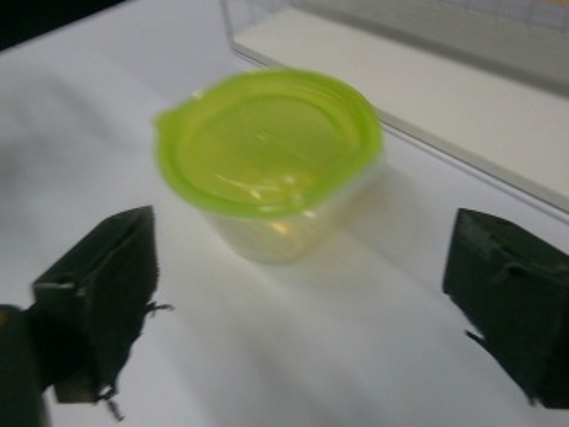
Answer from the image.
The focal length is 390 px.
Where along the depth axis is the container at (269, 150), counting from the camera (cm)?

18.1cm.

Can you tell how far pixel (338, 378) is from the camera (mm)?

167mm.

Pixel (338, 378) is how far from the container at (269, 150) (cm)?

10.6cm.

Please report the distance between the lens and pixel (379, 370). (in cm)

16.8cm.

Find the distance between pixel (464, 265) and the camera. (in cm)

8.9cm.

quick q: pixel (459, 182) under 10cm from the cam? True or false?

False.

